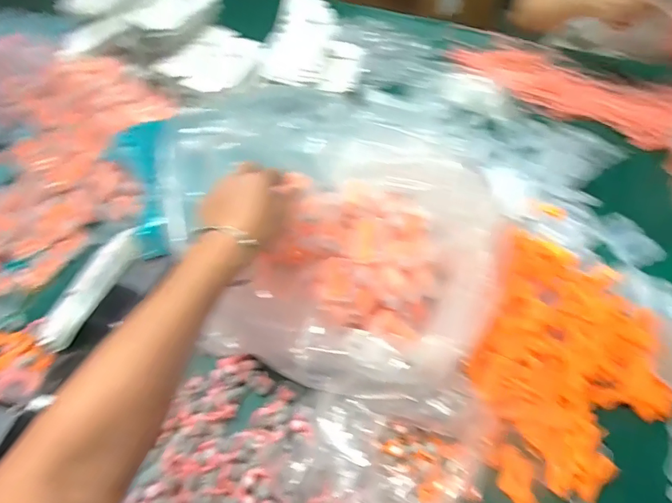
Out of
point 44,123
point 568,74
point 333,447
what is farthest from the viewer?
point 568,74

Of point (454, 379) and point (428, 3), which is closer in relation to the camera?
point (454, 379)

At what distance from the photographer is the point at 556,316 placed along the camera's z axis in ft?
1.676

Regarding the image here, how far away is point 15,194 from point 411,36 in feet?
2.830

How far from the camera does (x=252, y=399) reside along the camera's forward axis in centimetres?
53.1

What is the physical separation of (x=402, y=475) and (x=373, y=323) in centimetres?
15.0

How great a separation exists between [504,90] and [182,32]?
63.0 centimetres

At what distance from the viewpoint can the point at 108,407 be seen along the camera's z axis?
297 mm

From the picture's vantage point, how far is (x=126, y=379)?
1.025ft

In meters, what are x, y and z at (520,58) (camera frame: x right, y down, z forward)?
(0.405, -0.425, 1.002)

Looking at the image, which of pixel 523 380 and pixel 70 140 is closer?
pixel 523 380

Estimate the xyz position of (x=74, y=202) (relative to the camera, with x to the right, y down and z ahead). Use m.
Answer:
(-0.381, -0.072, 0.663)

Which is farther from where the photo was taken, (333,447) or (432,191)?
(432,191)

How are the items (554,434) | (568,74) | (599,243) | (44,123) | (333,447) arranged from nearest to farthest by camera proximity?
(333,447) → (554,434) → (599,243) → (44,123) → (568,74)

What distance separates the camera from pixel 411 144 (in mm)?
570

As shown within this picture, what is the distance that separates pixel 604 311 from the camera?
1.801 ft

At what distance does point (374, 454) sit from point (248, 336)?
177 mm

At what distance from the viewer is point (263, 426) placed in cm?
49.5

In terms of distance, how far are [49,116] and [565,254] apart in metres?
0.820

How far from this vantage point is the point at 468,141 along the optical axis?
736mm

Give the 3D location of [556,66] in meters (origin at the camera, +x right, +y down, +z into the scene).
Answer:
(0.470, -0.395, 0.972)

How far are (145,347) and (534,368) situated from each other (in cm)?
39.7

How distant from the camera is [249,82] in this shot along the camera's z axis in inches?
30.56
